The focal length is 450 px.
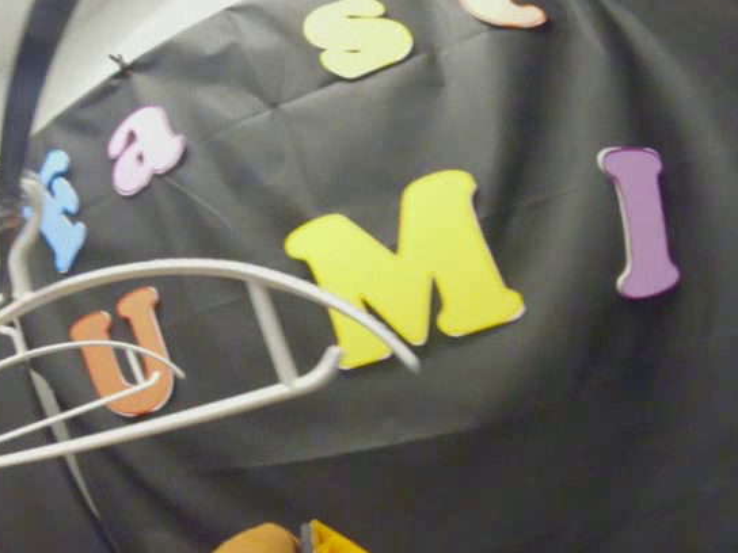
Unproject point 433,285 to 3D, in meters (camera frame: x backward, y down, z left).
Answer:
(-0.717, 0.014, -0.107)

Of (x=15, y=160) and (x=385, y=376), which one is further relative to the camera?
(x=385, y=376)

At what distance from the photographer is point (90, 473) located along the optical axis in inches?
30.49

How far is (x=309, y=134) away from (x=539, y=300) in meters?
0.53

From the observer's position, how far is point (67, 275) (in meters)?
0.89

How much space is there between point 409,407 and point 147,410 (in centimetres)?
55.6

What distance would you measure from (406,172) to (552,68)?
0.40m

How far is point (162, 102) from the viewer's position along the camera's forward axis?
87.7 cm

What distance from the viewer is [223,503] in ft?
2.44

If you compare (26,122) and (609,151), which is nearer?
(26,122)

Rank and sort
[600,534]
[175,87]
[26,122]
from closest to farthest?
[26,122]
[600,534]
[175,87]

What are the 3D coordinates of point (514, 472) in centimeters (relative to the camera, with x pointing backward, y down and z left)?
(-67.0, 37.2, -27.5)

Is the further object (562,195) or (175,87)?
(175,87)

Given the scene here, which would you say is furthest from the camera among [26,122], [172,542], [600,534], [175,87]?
[175,87]

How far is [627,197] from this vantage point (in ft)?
2.13

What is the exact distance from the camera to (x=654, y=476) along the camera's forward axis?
2.062 ft

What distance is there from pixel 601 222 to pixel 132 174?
955 mm

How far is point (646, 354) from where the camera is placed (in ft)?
2.11

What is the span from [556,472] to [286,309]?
0.60 meters

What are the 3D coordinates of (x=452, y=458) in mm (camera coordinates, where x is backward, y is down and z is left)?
(-685, 347, -156)

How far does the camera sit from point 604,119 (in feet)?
2.19

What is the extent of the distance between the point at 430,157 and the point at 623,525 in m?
0.88

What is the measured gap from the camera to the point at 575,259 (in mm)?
666
